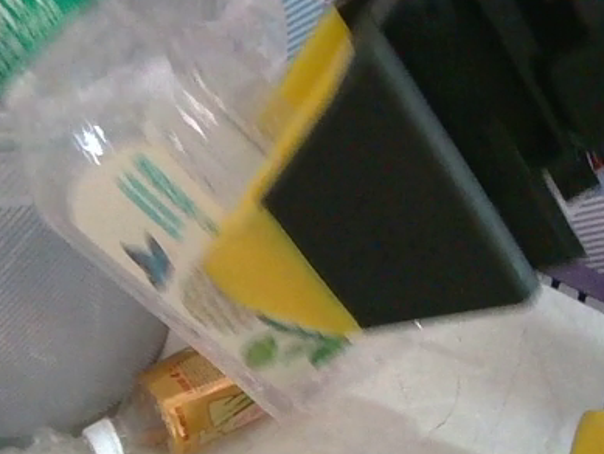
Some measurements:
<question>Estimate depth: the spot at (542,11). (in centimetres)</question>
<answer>The camera is 10.4 cm from the spot at (542,11).</answer>
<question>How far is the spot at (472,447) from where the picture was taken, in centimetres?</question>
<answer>About 49.5 cm from the camera.</answer>
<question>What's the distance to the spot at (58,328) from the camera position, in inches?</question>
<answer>It's roughly 13.6 in from the lens.</answer>
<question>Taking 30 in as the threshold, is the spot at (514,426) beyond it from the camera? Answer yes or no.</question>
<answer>no</answer>
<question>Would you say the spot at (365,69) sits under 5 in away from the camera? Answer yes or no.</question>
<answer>yes</answer>
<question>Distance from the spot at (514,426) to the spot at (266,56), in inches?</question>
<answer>I get 14.9 in.</answer>
